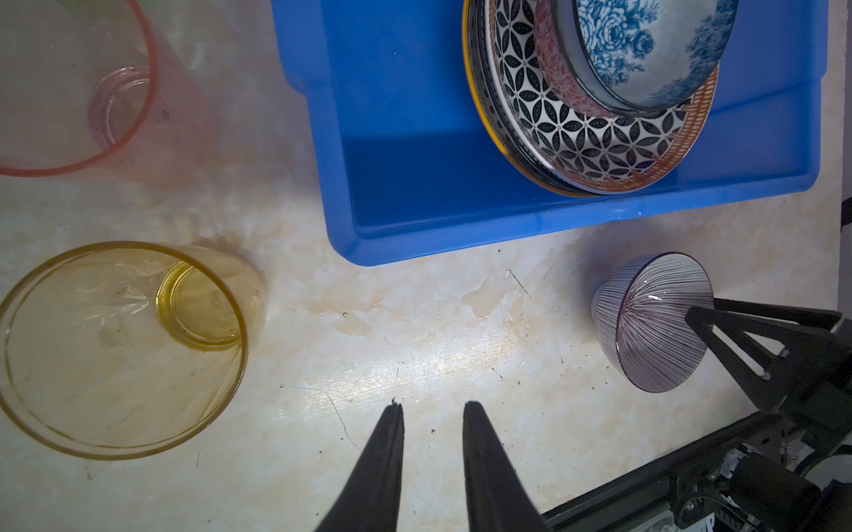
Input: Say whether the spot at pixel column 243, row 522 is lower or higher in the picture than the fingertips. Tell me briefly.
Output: The spot at pixel column 243, row 522 is lower in the picture.
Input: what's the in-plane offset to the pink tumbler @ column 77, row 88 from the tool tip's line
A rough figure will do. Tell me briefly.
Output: 0.21m left and 0.09m up, roughly.
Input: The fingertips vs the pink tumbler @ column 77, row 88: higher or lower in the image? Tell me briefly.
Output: In the image, the fingertips appear lower than the pink tumbler @ column 77, row 88.
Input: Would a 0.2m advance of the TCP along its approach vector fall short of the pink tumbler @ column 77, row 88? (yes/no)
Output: no
